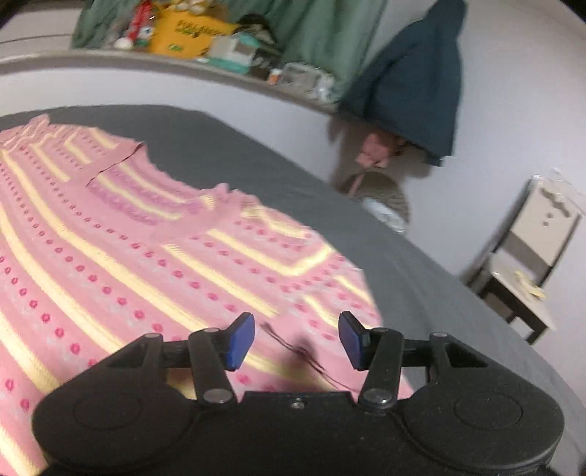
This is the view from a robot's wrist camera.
Input: Depth check: which is nearer the camera, the spot at pixel 223,75 or the hanging dark blue garment at pixel 414,81?
A. the hanging dark blue garment at pixel 414,81 B. the spot at pixel 223,75
Output: B.
Input: What's the distance to the spot at pixel 426,174 from the camera position?
A. 582 millimeters B. 1406 millimeters C. 2187 millimeters D. 905 millimeters
Output: B.
Input: Find the distance between the spot at pixel 273,381 and the camera.
A. 84 millimeters B. 151 millimeters C. 270 millimeters
Output: B.
Input: From where this photo was taken, how far away is the spot at pixel 343,129?
A. 1973 millimeters B. 1395 millimeters C. 987 millimeters D. 2789 millimeters
Output: B.
Input: Is the spot at pixel 121,154 or the spot at pixel 506,181 the nearer one?
A. the spot at pixel 506,181 B. the spot at pixel 121,154
Output: B.
Input: Distance, the hanging dark blue garment at pixel 414,81 to the spot at pixel 223,75?
A. 544 millimeters B. 835 millimeters
Output: B.
Input: Tell me the distance from the camera to the spot at pixel 399,50.
A. 1762 millimeters B. 484 millimeters C. 923 millimeters
Output: C.
